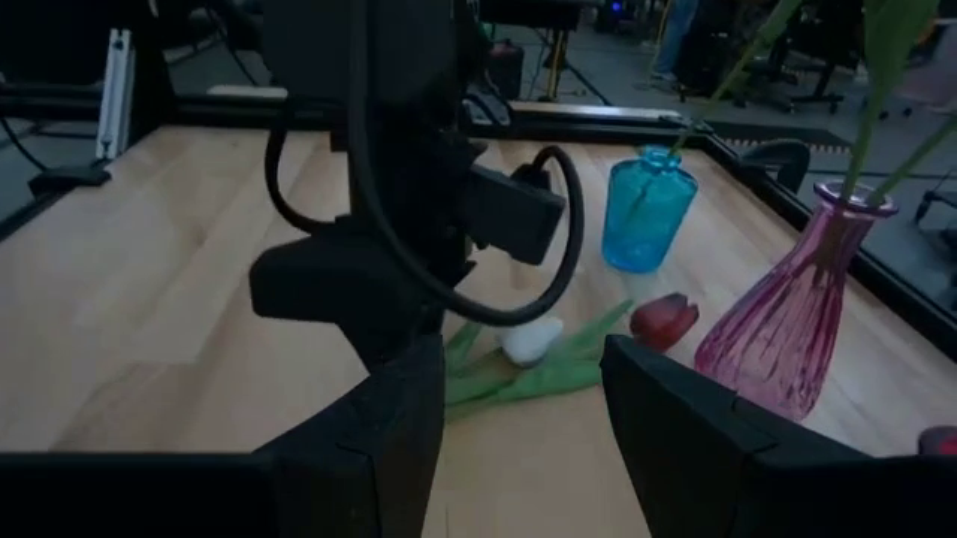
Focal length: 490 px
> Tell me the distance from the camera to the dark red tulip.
32.1 centimetres.
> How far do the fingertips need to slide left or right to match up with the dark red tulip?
Right: 10.8 centimetres.
